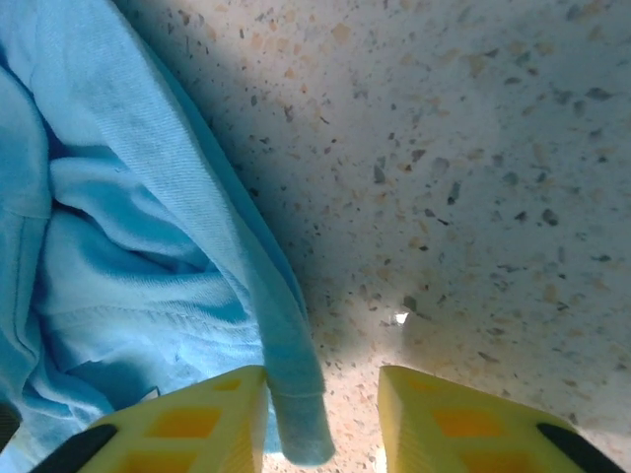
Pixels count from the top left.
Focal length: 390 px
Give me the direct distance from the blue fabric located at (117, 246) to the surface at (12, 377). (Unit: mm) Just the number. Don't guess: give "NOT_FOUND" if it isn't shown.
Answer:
74
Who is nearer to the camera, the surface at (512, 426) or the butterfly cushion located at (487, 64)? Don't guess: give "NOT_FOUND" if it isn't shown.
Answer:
NOT_FOUND
